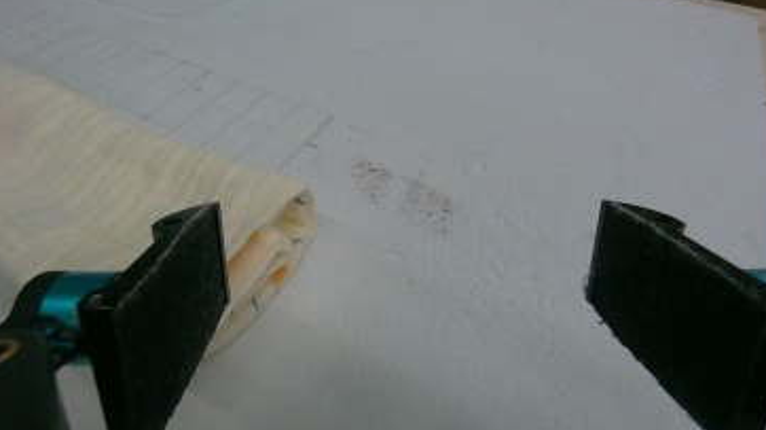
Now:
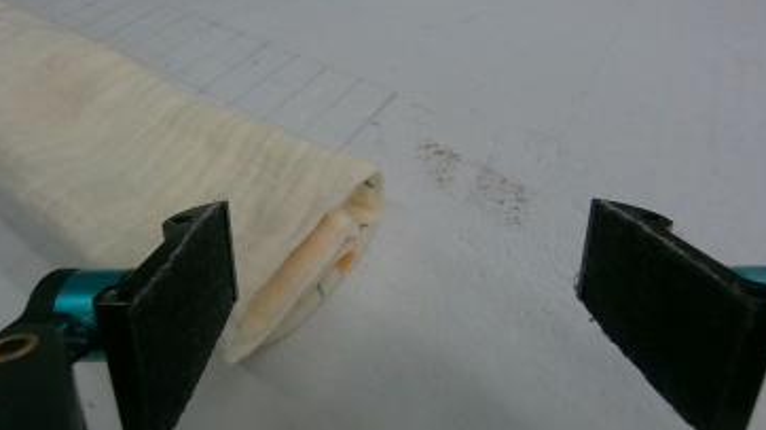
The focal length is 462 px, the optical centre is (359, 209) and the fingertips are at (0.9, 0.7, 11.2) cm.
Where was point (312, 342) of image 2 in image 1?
[247, 353]
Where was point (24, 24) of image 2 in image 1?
out of view
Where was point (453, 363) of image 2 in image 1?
[382, 365]
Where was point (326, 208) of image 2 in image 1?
[255, 226]
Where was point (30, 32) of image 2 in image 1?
out of view
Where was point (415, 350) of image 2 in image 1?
[346, 355]
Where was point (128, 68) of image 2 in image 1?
[65, 99]
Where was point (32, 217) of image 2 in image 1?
out of view
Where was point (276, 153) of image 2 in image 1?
[209, 176]
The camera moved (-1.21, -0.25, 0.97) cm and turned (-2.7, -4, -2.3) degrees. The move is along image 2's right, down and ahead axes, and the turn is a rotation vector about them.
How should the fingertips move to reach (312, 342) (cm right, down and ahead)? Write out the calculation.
Match in image 1: (247, 353)
Lens distortion: small
With the camera's turn undone = (247, 353) rotated by (2.7, 4, 2.3) degrees = (277, 324)
Shift in x = 277 - 312 = -35 px
Pixels from centre = 277 - 359 = -82 px
Depth = (focal length × move right - pixels from centre × move ahead) / shift = (462 × (-1.21) - (-82) × 0.97) / (-35) = (-559.02 - (-79.54)) / (-35) = -479.48 / (-35) = 13.7 cm
Right of the camera = (x - centre x) × depth / focal length = (312 - 359) × 13.7 / 462 = -1.4 cm
Down from the camera = (y - centre y) × depth / focal length = (342 - 209) × 13.7 / 462 = 3.9 cm
Offset = (right, down, depth) - fingertips = (-1.4, 3.9, 13.7) - (0.9, 0.7, 11.2) = (-2.3, 3.2, 2.5) cm
Between the fingers? no
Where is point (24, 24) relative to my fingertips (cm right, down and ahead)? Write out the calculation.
Match in image 1: out of view, so can't triangulate
Estimated depth ≈ 21.3 cm
Right of the camera ≈ -15.6 cm
Down from the camera ≈ -8.6 cm
Offset = (right, down, depth) - fingertips = (-15.6, -8.6, 21.3) - (0.9, 0.7, 11.2) = (-16.5, -9.3, 10.1) cm
Between the fingers? no
